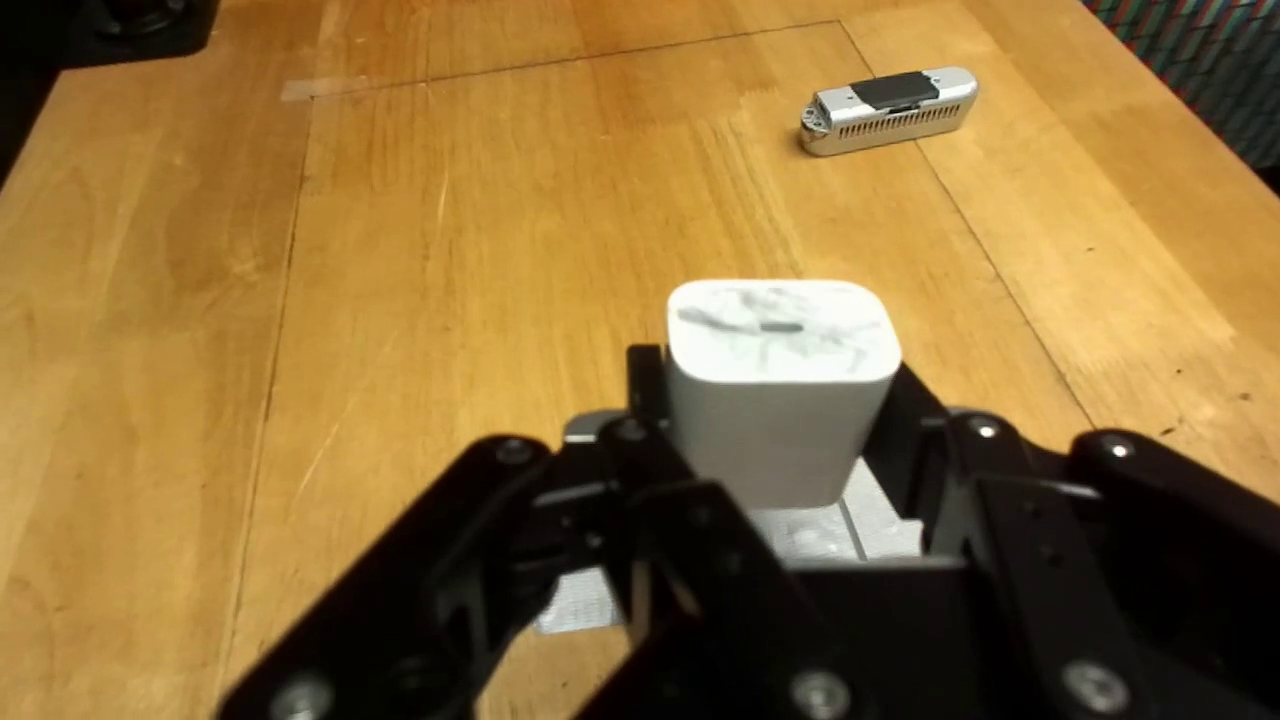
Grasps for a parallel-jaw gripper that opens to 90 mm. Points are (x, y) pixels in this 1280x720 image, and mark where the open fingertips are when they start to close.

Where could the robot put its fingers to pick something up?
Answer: [[794, 100], [876, 170]]

